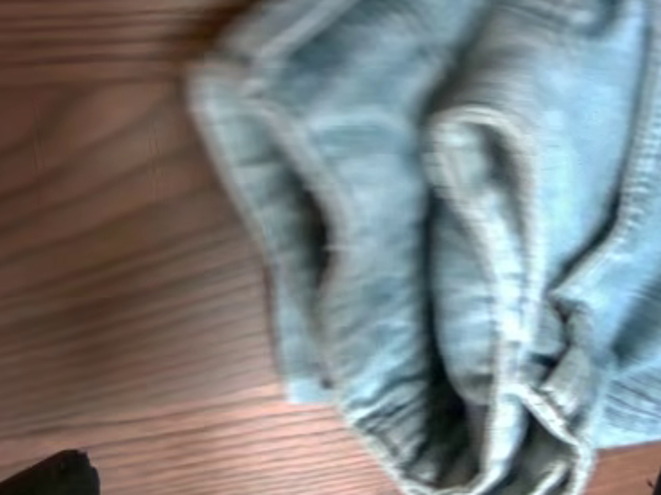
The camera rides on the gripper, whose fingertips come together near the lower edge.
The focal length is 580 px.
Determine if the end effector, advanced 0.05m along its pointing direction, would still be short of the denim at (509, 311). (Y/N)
Y
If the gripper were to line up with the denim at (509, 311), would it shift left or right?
right
